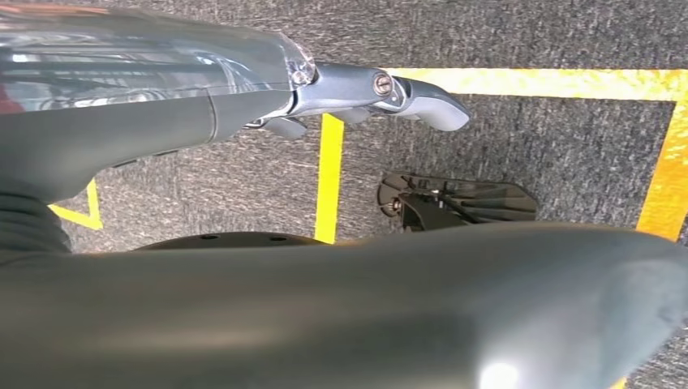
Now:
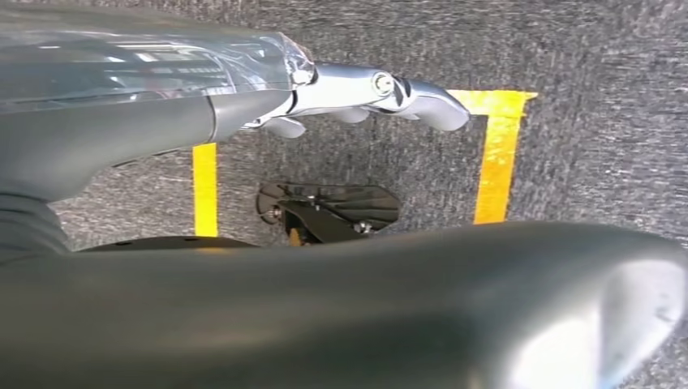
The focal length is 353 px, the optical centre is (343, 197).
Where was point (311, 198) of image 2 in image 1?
[436, 192]
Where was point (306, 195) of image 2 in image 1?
[430, 189]
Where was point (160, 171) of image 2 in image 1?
[289, 156]
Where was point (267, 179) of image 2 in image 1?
[391, 169]
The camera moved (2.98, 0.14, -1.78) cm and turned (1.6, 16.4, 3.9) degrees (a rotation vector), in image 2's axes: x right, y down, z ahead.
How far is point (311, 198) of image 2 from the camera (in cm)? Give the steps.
Match in image 1: (436, 192)
Lens distortion: small
Corrected for the turn = (436, 192) rotated by (-1.6, -16.4, -3.9) degrees = (333, 199)
Disparity in x = 333 - 311 = 22 px
Pixels from centre = 333 - 343 = -10 px
Depth = (focal length * move right - pixels from centre * move ahead) / disparity = (353 * 2.98 - (-10) * (-1.78)) / 22 = (1051.94 - 17.8) / 22 = 1034.14 / 22 = 47.0 cm
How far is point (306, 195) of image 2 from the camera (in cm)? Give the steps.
Match in image 1: (430, 189)
Lens distortion: small
Corrected for the turn = (430, 189) rotated by (-1.6, -16.4, -3.9) degrees = (327, 197)
Disparity in x = 327 - 306 = 21 px
Pixels from centre = 327 - 343 = -16 px
Depth = (focal length * move right - pixels from centre * move ahead) / disparity = (353 * 2.98 - (-16) * (-1.78)) / 21 = (1051.94 - 28.48) / 21 = 1023.46 / 21 = 48.7 cm
